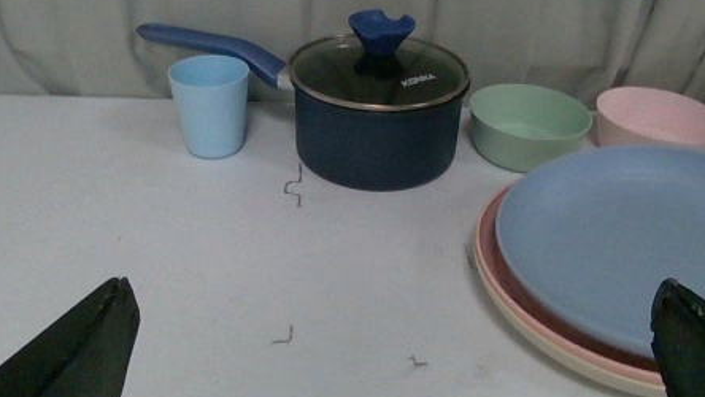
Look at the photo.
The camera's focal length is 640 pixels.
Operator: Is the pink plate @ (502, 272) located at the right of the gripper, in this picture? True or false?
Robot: True
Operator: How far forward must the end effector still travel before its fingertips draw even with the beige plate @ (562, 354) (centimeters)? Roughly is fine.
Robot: Approximately 20 cm
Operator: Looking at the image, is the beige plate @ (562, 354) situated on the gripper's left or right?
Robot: Right
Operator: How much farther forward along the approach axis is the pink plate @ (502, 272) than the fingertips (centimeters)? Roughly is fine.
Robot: Approximately 28 cm
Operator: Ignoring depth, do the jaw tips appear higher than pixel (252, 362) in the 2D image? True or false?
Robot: True
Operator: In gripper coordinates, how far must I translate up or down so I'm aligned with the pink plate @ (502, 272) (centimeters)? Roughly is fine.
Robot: Down by 24 cm
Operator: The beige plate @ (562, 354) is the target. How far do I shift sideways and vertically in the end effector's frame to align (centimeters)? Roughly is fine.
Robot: Right by 14 cm; down by 23 cm
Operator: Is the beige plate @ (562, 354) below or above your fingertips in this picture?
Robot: Below
